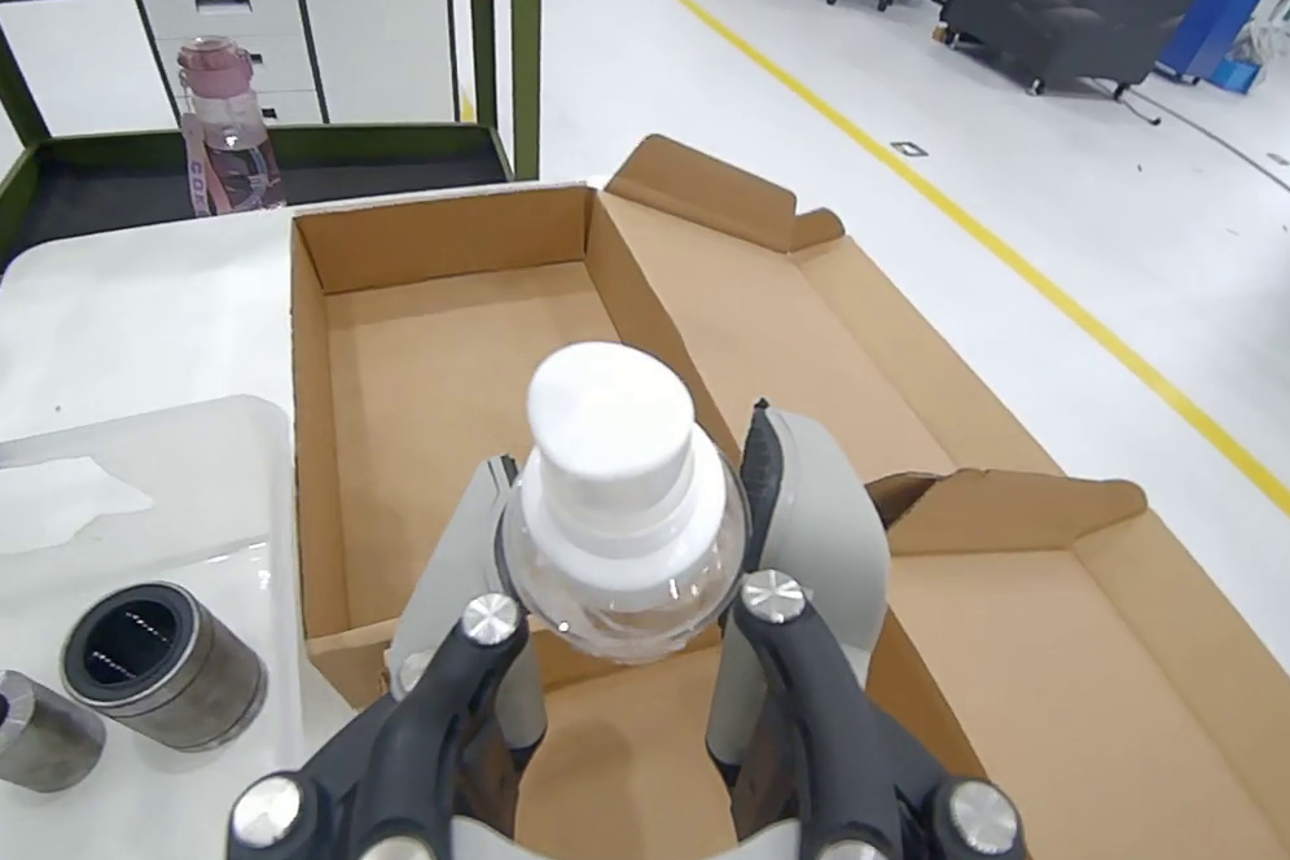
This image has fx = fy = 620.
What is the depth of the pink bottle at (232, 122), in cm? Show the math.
Real size ≈ 9.6 cm
Endpoints: (182, 131), (263, 118)
Apparent size = √((263 − 182)² + (131 − 118)²) = 82 px
Depth = focal length × real size / apparent size = 620 × 9.6 / 82 = 72.6 cm
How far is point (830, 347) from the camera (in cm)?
46.9
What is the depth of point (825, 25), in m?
3.213
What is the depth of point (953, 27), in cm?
315.3
